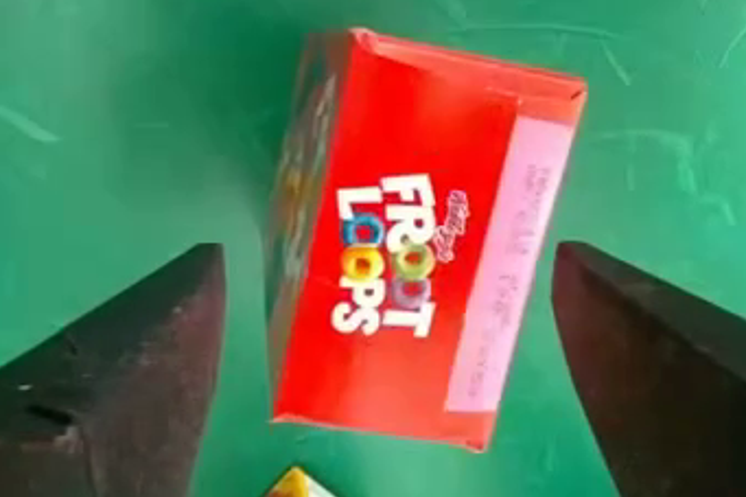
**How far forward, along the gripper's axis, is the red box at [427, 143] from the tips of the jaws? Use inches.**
0.6 inches

